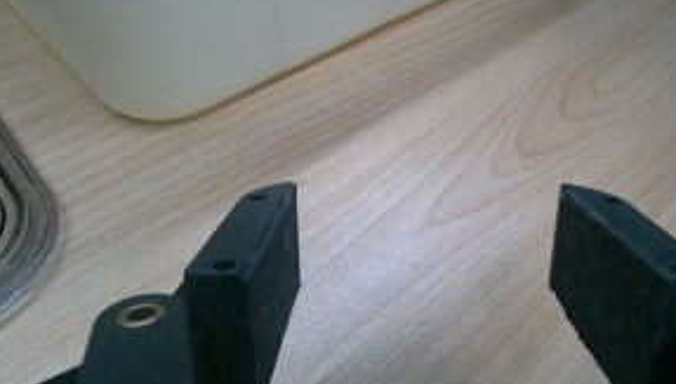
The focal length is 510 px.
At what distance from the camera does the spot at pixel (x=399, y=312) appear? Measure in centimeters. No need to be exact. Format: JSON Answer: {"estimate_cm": 13}
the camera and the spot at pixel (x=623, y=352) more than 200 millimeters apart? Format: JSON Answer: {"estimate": false}
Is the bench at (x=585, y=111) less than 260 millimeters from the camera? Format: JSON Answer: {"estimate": true}
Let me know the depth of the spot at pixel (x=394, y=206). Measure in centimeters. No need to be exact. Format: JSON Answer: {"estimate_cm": 16}
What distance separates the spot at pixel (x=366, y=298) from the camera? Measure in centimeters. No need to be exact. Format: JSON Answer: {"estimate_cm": 13}
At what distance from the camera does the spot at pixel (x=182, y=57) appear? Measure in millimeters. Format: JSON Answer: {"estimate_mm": 160}
